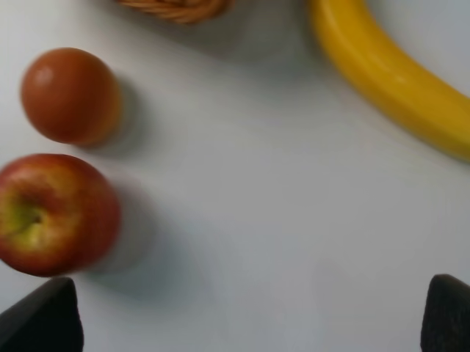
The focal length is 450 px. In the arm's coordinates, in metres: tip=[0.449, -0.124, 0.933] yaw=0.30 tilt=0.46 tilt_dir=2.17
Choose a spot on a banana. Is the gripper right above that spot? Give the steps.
Banana: at (396, 73)
Spot straight below the gripper: (271, 230)
Error right in the image ~ 0.082 m
Error up in the image ~ 0.105 m
Image right, in the arm's axes = (cos(yaw), sin(yaw)) = (cos(0.30), sin(0.30)) = (0.955, 0.296)
Image up, in the arm's axes = (-sin(yaw), cos(yaw)) = (-0.296, 0.955)
Move = error right * image right + error up * image up = 0.082 * (0.955, 0.296) + 0.105 * (-0.296, 0.955) = (0.047, 0.125) m
Target = tip + move = (0.449, -0.124) + (0.047, 0.125) = (0.496, 0.001) m
Distance to move = sqrt(0.047**2 + 0.125**2) = 0.134 m
Lined up (within 0.02 m)? 0.134 >= 0.02, so no
